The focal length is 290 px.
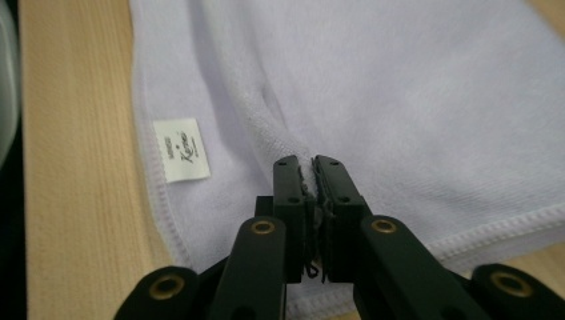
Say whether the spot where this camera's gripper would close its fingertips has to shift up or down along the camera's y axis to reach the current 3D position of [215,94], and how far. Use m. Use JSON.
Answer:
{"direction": "up", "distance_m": 0.040}

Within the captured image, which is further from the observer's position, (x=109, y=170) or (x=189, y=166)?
(x=109, y=170)

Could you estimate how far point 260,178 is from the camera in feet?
0.398

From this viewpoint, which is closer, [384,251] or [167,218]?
[384,251]

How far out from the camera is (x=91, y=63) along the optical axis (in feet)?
0.551

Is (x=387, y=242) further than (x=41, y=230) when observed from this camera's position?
No

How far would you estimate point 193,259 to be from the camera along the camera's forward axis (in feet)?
0.306

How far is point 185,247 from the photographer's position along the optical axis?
93mm

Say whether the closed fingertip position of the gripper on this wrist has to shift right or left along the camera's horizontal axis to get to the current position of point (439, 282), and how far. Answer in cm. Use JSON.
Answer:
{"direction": "right", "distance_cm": 2.0}

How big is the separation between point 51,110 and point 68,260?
81 mm

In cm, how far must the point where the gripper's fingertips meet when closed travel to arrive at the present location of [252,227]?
4.7

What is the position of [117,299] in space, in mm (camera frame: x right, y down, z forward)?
(-68, 58, 120)

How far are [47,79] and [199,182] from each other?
12.3 cm

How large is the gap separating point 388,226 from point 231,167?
0.229 ft

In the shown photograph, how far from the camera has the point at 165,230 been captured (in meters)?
0.094

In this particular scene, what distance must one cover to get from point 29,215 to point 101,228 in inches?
1.32

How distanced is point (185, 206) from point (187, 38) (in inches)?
4.12

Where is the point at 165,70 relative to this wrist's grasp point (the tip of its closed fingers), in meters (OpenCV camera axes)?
(-0.067, -0.052, 0.033)

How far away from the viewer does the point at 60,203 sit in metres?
0.134

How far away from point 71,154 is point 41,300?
2.62 inches

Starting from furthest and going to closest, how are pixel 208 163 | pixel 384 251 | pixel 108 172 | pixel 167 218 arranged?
1. pixel 108 172
2. pixel 208 163
3. pixel 167 218
4. pixel 384 251

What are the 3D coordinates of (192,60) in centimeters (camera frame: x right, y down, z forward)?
(-4.8, -5.3, 15.4)

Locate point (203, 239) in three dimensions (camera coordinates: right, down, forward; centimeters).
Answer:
(-2.6, 2.6, 9.6)

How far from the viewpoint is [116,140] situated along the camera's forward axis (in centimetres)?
14.9

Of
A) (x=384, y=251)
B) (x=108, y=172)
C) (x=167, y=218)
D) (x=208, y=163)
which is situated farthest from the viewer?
(x=108, y=172)

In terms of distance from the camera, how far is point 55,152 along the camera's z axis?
0.144m

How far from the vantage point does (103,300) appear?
0.391 feet
